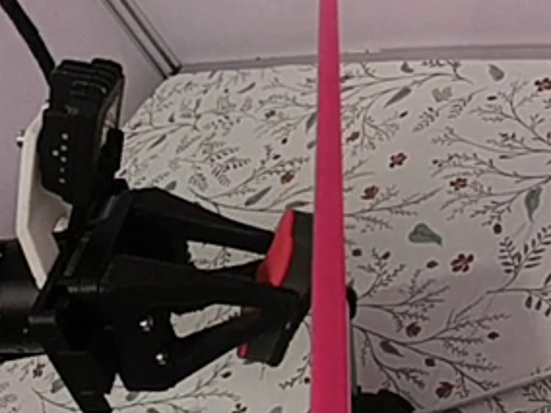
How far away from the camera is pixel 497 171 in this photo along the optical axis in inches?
19.45

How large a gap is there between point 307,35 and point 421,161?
0.305 m

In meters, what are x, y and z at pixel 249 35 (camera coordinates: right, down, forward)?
(-0.036, -0.225, 0.854)

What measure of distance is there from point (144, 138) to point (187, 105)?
0.236 ft

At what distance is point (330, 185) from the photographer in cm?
14.2

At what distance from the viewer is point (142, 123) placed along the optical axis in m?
0.909

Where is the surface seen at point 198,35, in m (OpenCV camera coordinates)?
(-0.111, -0.244, 0.925)

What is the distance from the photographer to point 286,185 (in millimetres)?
629

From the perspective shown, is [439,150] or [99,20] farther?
[99,20]

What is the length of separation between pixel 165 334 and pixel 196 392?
0.795 feet

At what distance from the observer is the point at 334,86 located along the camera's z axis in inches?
6.83

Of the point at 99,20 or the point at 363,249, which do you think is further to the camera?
the point at 99,20

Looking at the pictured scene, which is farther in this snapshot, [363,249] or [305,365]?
[363,249]

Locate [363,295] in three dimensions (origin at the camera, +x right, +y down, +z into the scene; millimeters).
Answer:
(65, 66, 483)

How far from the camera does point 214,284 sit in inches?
10.57

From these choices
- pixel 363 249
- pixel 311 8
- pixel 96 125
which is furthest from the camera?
pixel 311 8

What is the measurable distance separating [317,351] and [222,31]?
0.819 m

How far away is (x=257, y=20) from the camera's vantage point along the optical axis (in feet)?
2.691

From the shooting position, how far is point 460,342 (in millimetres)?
409

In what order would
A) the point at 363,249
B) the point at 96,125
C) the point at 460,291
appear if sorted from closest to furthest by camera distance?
the point at 96,125, the point at 460,291, the point at 363,249

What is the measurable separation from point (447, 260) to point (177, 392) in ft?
0.771

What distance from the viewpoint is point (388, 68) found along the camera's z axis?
0.675 m

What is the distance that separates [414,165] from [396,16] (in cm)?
20.9
